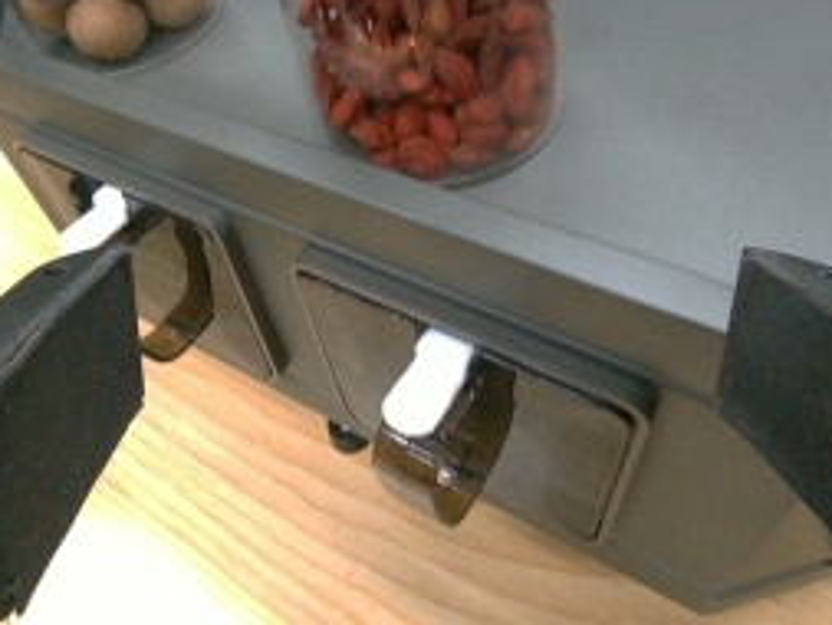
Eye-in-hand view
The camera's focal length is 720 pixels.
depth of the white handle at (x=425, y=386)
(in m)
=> approximately 0.152 m
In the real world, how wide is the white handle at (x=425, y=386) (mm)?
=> approximately 12 mm
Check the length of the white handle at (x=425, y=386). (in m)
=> approximately 0.024 m
